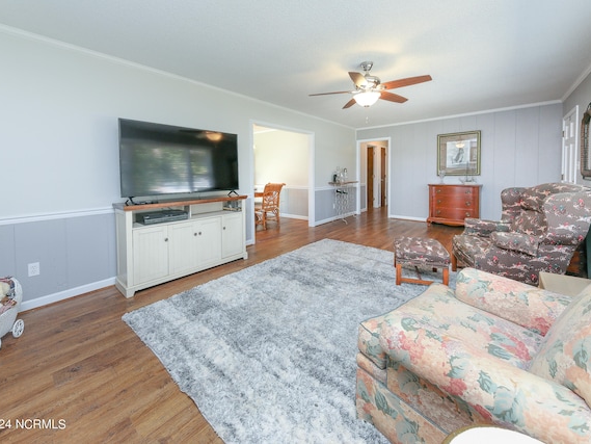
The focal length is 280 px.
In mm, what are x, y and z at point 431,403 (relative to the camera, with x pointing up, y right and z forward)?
(-630, 474, 967)

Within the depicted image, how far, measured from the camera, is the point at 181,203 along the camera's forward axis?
10.4 ft

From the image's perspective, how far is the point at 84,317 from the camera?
247 centimetres

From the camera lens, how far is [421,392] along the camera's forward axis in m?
1.00

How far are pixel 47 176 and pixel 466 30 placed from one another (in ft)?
13.1

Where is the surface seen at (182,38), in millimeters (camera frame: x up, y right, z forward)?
(1657, -1019, 2615)

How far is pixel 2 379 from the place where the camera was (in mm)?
1768

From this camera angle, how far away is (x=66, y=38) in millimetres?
2625

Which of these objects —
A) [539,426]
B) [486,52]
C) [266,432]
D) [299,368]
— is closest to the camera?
[539,426]

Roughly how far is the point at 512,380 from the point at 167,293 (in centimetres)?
286

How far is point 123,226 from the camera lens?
2890mm

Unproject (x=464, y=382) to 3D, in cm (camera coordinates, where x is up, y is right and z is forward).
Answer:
(-46, 48, 79)

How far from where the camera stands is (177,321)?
7.57 ft

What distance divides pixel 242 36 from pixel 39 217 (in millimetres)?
2447

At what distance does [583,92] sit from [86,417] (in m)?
5.87

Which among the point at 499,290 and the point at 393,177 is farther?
the point at 393,177

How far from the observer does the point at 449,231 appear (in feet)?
18.0

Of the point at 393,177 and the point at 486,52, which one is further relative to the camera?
the point at 393,177

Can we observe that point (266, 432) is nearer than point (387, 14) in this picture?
Yes

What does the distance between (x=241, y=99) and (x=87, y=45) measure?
1953 millimetres

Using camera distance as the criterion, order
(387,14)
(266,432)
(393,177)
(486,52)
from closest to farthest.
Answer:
1. (266,432)
2. (387,14)
3. (486,52)
4. (393,177)

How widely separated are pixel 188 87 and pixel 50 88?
55.6 inches

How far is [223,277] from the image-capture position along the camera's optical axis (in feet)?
10.7
